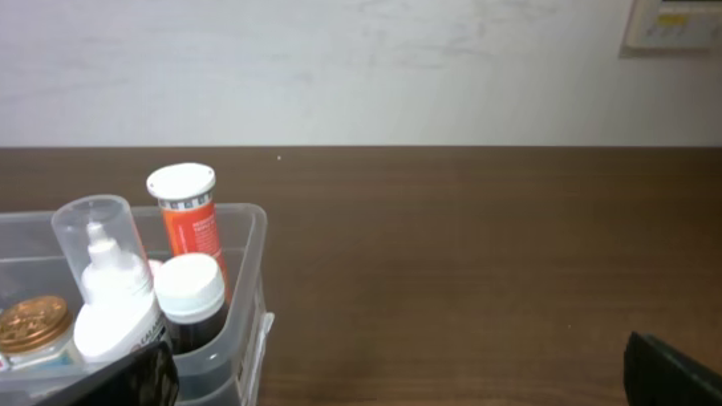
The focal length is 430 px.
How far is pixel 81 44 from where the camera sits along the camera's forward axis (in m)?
0.575

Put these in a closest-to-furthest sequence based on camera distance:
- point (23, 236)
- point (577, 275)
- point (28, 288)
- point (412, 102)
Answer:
point (23, 236) < point (28, 288) < point (577, 275) < point (412, 102)

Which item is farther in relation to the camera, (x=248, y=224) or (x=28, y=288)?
(x=28, y=288)

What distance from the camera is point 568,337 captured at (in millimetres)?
313

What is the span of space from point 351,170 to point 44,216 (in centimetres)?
33.7

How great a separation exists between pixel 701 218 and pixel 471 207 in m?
0.250

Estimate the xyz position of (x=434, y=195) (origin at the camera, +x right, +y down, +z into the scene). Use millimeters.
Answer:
(87, -9, 501)

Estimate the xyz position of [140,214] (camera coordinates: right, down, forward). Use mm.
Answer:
(-146, 8, 292)

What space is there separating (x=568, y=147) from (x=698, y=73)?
0.634 ft

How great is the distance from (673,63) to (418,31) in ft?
1.148

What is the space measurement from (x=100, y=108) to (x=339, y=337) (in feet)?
1.681

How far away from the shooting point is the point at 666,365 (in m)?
0.072

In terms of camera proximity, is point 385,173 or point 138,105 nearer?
point 385,173

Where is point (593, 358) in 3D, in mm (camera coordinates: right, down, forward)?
(166, 111, 296)

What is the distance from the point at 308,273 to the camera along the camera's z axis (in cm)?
38.4

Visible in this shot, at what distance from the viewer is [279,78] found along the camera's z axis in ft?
1.941

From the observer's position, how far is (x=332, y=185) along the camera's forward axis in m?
0.525

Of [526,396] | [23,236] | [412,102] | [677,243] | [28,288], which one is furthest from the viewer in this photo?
[412,102]

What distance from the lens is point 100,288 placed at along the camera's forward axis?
7.91 inches

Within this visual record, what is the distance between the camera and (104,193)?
1.696 ft

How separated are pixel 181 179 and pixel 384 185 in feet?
1.027

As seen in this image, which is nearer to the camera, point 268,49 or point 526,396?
point 526,396

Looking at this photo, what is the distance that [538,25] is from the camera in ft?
1.791
